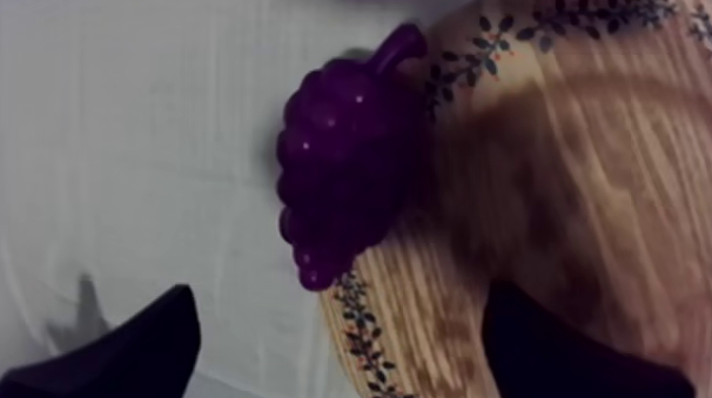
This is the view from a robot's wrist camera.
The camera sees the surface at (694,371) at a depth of 18.6 cm.
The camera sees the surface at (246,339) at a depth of 30.8 cm.
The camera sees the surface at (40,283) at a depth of 45.1 cm.
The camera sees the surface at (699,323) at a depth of 18.1 cm.
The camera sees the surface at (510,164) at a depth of 20.6 cm.
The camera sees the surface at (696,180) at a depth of 17.0 cm.
